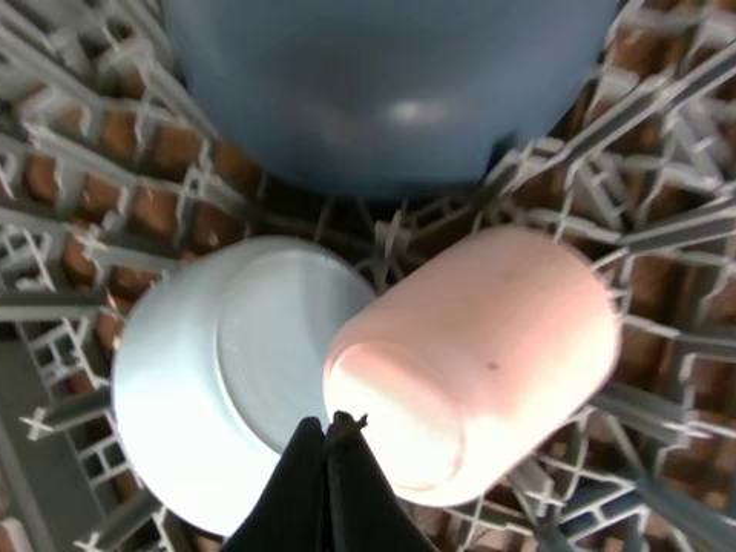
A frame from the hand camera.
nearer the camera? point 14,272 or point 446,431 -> point 446,431
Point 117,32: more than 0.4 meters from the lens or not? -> no
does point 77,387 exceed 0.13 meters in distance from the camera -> yes
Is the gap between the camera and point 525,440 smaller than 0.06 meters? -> no
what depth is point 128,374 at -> ~0.166 meters
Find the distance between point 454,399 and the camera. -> ~0.133 meters
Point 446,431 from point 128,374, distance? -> ~0.109 meters
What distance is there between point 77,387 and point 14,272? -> ~0.076 meters
